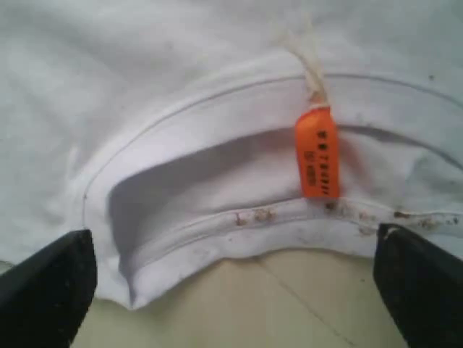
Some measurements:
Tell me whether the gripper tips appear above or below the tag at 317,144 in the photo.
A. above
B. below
B
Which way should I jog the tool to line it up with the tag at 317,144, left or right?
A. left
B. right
B
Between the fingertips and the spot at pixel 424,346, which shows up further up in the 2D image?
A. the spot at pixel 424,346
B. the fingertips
B
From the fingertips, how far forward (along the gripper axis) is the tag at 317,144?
0.5 inches
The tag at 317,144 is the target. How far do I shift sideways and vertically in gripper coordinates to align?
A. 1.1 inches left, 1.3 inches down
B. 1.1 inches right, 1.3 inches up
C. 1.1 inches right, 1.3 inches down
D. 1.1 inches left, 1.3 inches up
B
